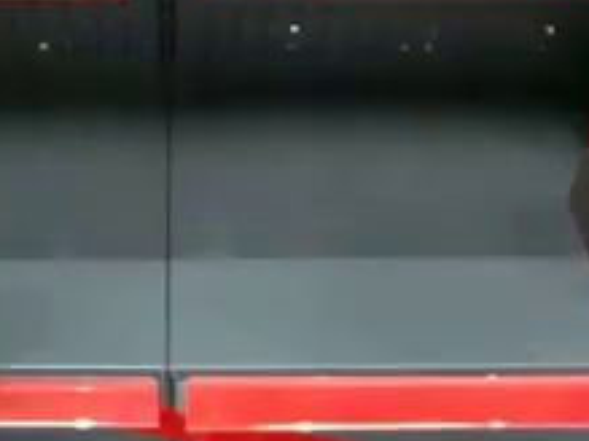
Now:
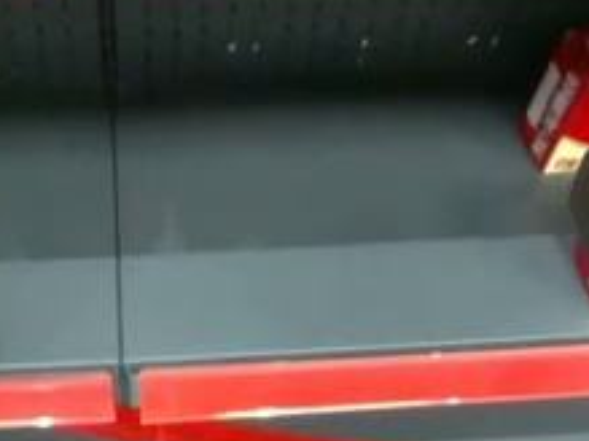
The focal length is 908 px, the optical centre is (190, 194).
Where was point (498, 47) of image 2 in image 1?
[576, 58]
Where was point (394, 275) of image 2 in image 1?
[451, 292]
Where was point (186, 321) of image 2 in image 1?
[235, 329]
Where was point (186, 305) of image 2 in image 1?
[236, 313]
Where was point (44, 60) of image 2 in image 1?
[101, 56]
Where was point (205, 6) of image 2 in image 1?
[268, 7]
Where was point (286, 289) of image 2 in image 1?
[338, 301]
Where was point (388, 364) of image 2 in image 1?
[441, 385]
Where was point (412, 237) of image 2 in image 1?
[472, 254]
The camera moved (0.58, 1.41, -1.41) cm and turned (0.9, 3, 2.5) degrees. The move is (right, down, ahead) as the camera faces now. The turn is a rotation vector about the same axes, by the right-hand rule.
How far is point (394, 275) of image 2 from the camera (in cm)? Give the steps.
Match in image 1: (451, 292)
Lens distortion: small
Corrected for the turn = (451, 292) rotated by (-0.9, -3, -2.5) degrees = (405, 295)
Parallax in y = 295 - 275 = 20 px
Pixels from centre = 295 - 194 = 101 px
Depth = (focal length * move down - pixels from centre * move ahead) / parallax = (908 * 1.41 - 101 * (-1.41)) / 20 = (1280.28 - (-142.41)) / 20 = 1422.69 / 20 = 71.1 cm
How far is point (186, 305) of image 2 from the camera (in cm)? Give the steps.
Match in image 1: (236, 313)
Lens distortion: small
Corrected for the turn = (236, 313) rotated by (-0.9, -3, -2.5) degrees = (194, 326)
Parallax in y = 326 - 305 = 21 px
Pixels from centre = 326 - 194 = 132 px
Depth = (focal length * move down - pixels from centre * move ahead) / parallax = (908 * 1.41 - 132 * (-1.41)) / 21 = (1280.28 - (-186.12)) / 21 = 1466.4 / 21 = 69.8 cm
